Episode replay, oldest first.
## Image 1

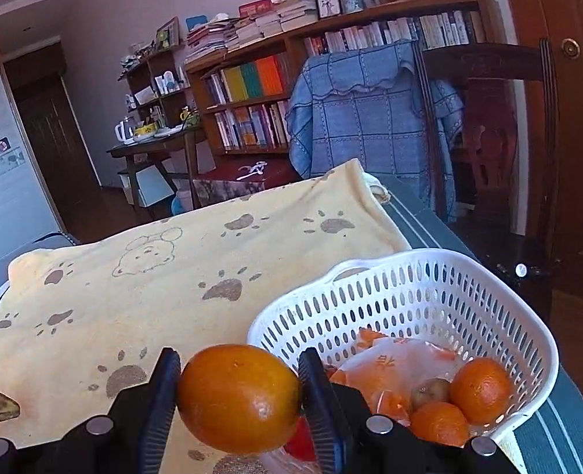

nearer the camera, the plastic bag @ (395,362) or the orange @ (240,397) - The orange
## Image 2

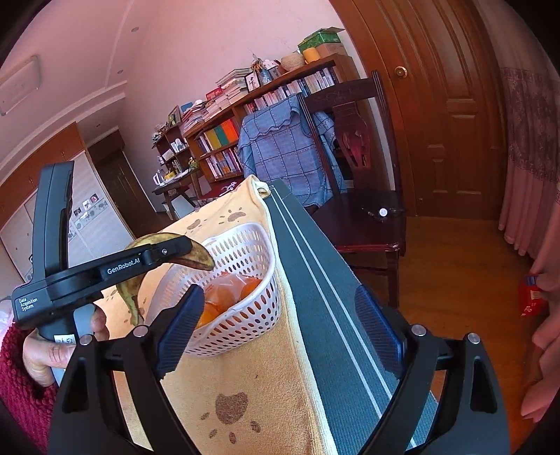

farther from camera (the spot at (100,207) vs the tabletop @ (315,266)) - The spot at (100,207)
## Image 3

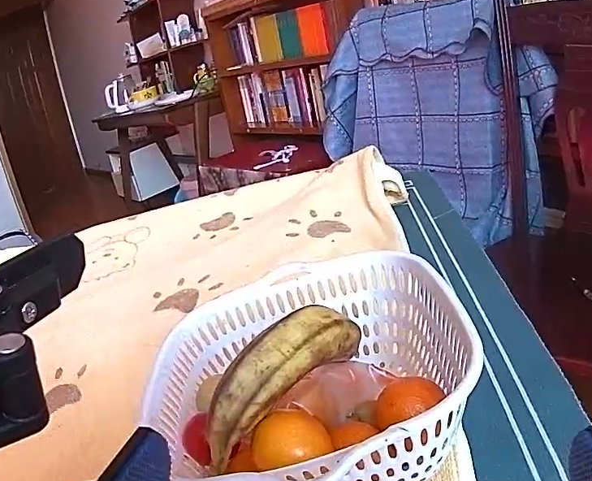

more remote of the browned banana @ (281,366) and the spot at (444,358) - The spot at (444,358)
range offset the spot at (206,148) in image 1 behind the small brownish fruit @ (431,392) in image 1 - 1.953 m
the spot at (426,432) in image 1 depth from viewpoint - 0.162 m
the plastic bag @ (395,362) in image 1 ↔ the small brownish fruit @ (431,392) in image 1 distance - 0.032 m
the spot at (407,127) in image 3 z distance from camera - 1.225 m
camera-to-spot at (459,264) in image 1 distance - 0.237 m
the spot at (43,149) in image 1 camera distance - 4.269 m
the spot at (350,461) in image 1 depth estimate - 0.067 m
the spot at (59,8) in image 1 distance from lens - 2.938 m
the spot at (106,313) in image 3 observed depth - 0.472 m
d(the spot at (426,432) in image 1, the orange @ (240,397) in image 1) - 0.127 m
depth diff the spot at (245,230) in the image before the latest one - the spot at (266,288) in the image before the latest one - 0.119 m
